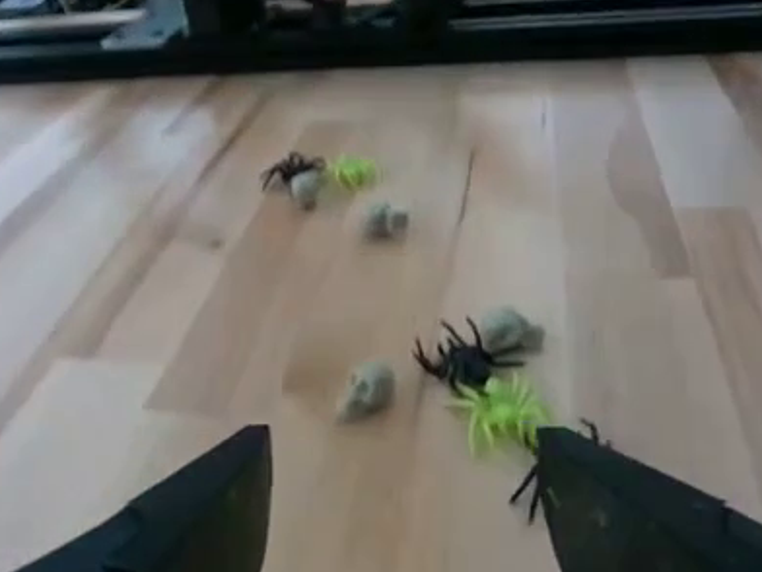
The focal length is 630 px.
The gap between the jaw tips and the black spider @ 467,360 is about 9 cm.
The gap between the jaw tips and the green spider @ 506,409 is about 8 cm.
